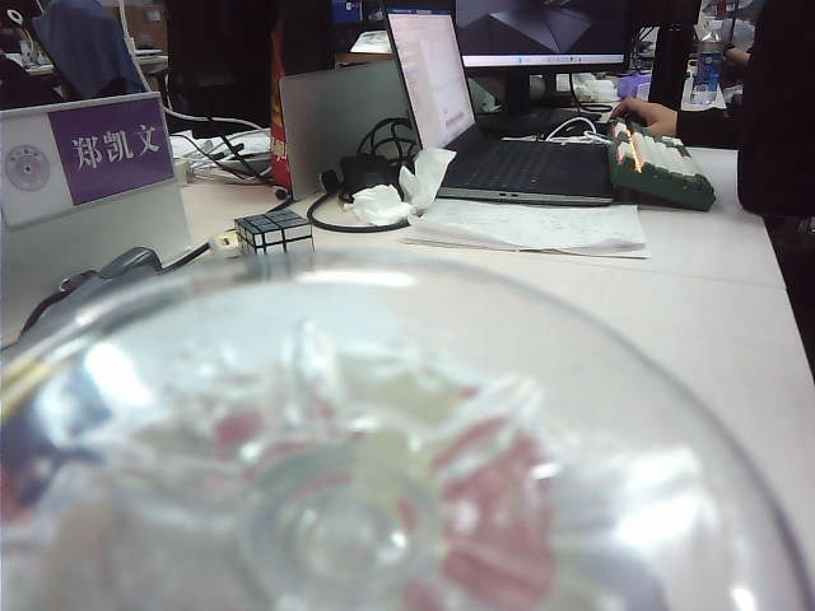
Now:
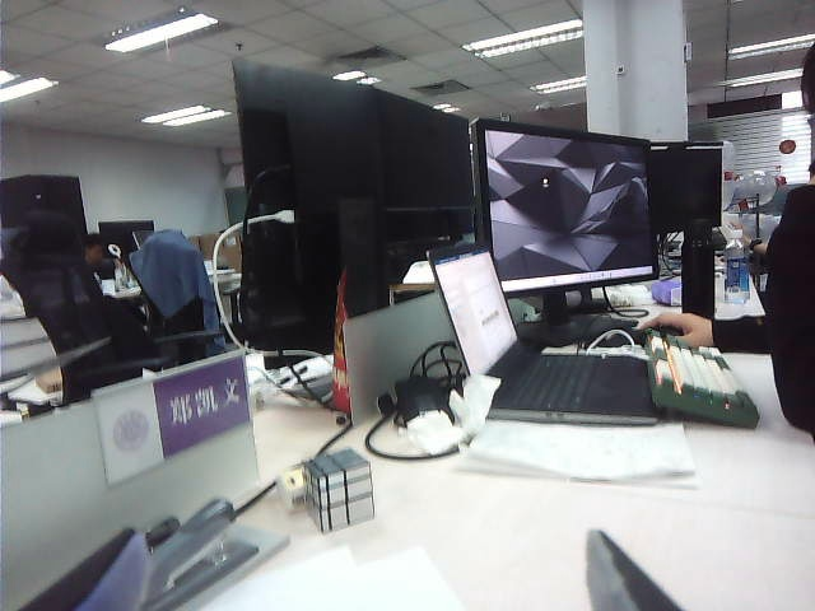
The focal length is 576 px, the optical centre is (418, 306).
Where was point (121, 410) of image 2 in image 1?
[12, 143]
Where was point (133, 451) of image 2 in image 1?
[33, 192]
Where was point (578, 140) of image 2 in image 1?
out of view
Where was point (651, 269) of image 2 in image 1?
[622, 58]
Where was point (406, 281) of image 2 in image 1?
[355, 51]
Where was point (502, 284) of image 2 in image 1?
[463, 57]
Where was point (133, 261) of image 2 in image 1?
[37, 28]
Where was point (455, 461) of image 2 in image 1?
[402, 232]
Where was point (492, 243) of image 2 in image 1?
[454, 7]
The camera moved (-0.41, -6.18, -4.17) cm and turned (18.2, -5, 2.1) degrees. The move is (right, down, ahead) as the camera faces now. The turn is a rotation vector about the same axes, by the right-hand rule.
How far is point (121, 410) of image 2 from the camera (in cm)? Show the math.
Same point in image 1: (12, 143)
Lens distortion: small
With the camera's turn undone = (12, 143) rotated by (-18.2, 5, -2.1) degrees = (93, 346)
Parallax in y = 346 − 410 = -64 px
Pixels from centre = 346 − 306 = 40 px
Depth = (focal length × move down − pixels from centre × move ahead) / parallax = (576 × (-6.18) − 40 × (-4.17)) / (-64) = (-3559.68 − (-166.8)) / (-64) = -3392.88 / (-64) = 53.0 cm
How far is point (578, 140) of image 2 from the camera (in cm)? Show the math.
Same point in image 1: out of view, so can't triangulate
Depth by eye ≈ 133.4 cm
